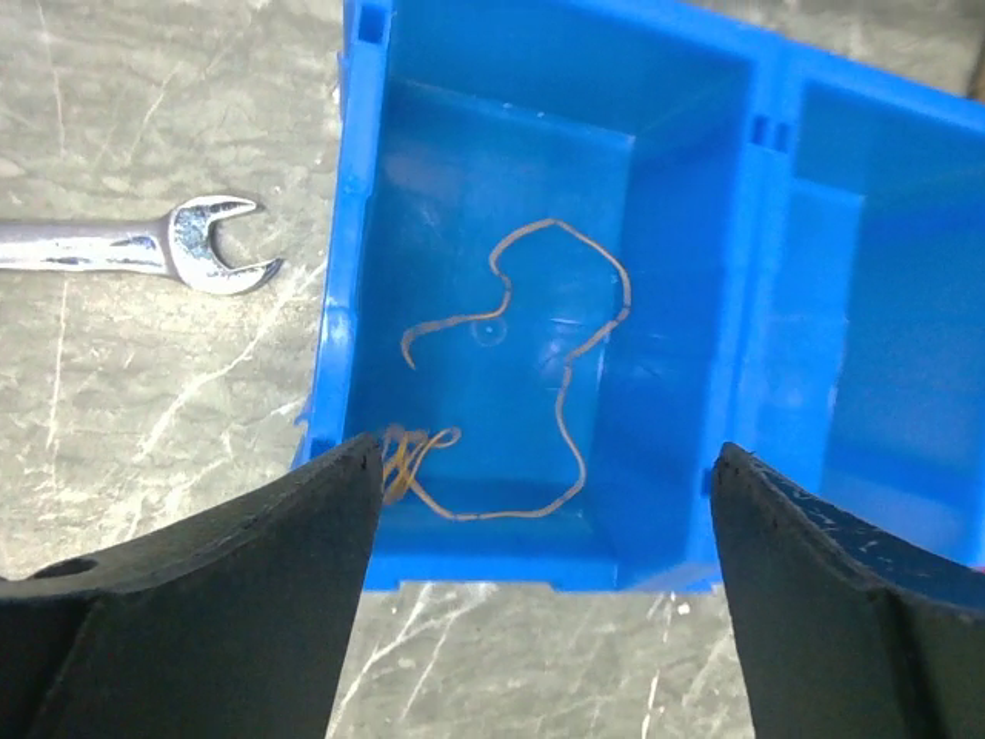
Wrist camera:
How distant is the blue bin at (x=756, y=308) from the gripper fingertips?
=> About 13.6 cm from the blue bin at (x=756, y=308).
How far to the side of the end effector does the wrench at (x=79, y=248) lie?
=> Maybe 20.0 cm left.
